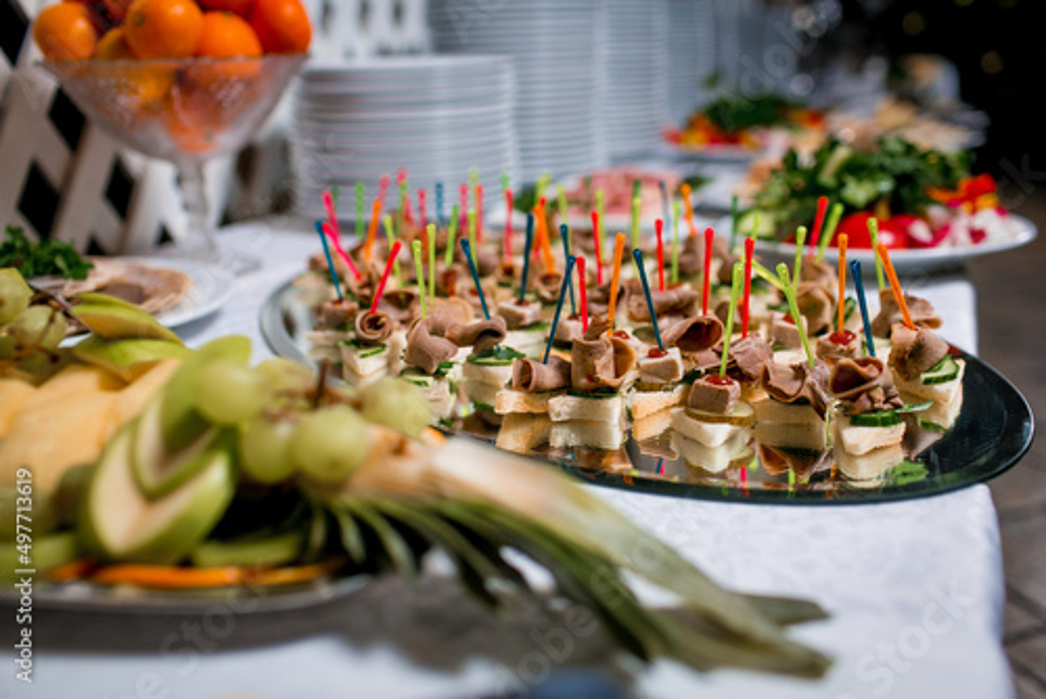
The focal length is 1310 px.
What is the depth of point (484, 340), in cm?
83.3
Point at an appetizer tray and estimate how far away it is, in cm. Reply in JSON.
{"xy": [756, 463], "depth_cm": 72.5}
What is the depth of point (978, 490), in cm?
69.3
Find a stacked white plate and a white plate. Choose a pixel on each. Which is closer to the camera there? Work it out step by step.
Stacked white plate: at (402, 126), depth ≈ 125.4 cm
White plate: at (906, 256), depth ≈ 106.3 cm
Compare the depths: 106.3 < 125.4
Answer: white plate
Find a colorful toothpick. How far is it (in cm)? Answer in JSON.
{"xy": [731, 317], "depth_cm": 74.1}
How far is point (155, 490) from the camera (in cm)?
59.3
